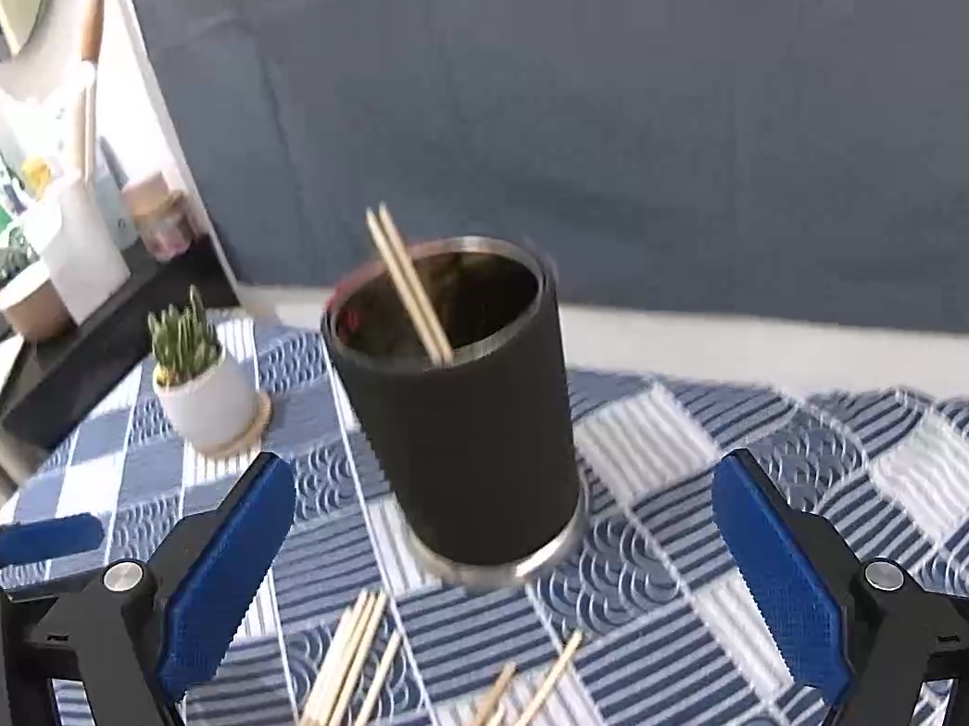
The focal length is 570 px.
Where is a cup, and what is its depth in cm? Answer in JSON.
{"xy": [470, 419], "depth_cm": 22.8}
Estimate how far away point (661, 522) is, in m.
0.31
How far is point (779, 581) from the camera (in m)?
0.08
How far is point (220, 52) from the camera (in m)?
0.47
